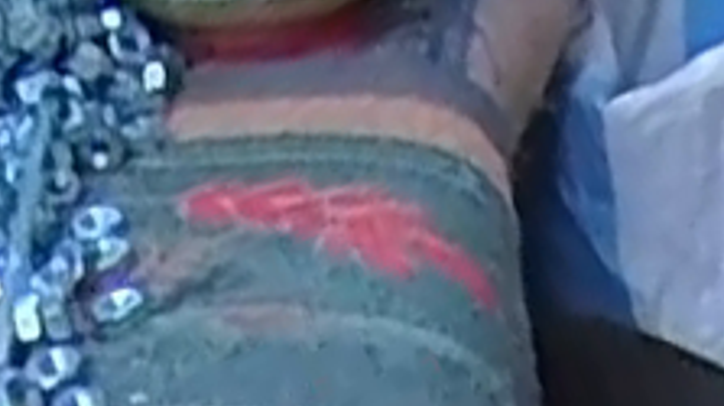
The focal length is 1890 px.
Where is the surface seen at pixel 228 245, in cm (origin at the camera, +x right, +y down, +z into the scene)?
(-3.7, 1.2, 52.0)

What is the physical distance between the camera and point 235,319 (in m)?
0.50

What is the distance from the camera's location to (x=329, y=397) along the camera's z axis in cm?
46.8

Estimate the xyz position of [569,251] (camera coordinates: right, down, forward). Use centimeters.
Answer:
(8.4, 2.0, 76.7)

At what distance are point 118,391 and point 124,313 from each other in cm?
3.2

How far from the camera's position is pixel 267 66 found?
0.61m

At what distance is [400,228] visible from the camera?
20.67 inches

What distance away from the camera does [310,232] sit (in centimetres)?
52.7

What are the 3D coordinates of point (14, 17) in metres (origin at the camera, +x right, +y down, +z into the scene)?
(-0.106, -0.057, 0.575)

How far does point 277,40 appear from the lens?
0.61m

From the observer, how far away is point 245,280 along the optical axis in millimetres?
510

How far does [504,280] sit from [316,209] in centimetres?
5.7

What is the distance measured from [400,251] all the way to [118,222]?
3.16 inches

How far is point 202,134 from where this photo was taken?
57.2cm

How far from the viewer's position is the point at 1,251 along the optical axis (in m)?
0.52
